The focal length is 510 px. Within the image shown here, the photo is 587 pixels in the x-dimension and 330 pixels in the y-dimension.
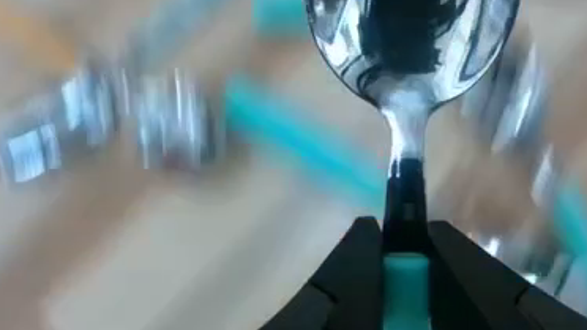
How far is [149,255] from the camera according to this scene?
0.813 feet

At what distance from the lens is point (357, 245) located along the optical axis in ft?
0.298

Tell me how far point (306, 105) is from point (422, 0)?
0.164 metres

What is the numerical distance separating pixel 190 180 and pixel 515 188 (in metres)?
0.151

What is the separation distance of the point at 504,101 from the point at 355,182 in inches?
3.02

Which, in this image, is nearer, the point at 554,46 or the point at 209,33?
the point at 554,46

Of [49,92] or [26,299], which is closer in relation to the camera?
[26,299]

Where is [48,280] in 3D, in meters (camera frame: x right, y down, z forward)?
(-0.114, 0.054, 0.256)

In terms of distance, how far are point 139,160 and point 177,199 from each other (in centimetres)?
2.9

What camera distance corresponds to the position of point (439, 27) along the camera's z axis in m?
0.086

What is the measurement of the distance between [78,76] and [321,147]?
0.137 metres

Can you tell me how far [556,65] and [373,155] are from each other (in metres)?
0.096

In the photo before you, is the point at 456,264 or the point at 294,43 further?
the point at 294,43

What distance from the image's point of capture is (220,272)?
23.8cm

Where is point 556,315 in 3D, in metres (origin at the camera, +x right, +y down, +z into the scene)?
(0.034, 0.019, 0.062)

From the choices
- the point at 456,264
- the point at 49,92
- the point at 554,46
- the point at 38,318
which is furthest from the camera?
the point at 49,92

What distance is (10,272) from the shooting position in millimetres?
261

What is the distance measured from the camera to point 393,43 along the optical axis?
8.7cm

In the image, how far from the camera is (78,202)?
0.263 meters

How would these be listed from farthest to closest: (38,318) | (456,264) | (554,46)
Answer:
(38,318), (554,46), (456,264)

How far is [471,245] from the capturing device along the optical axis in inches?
3.48

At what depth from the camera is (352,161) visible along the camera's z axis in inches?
9.28

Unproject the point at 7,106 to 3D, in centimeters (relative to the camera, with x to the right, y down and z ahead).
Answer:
(-14.8, -3.1, 28.6)
